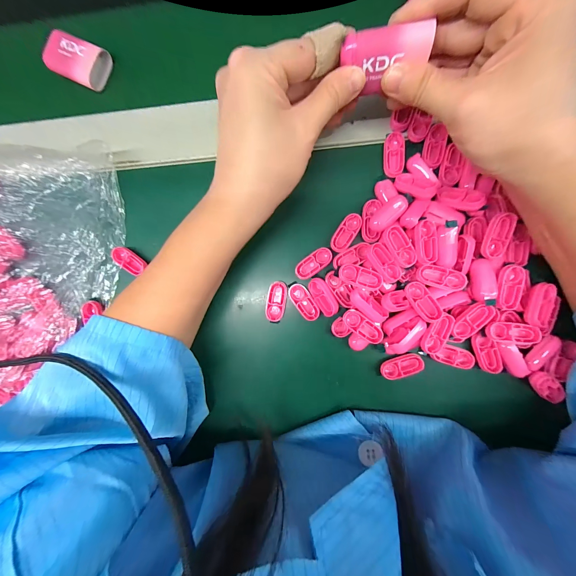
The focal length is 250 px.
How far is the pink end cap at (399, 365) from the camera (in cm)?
21.4
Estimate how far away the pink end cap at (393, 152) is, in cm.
20.6
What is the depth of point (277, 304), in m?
0.21
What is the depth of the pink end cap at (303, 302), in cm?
21.9
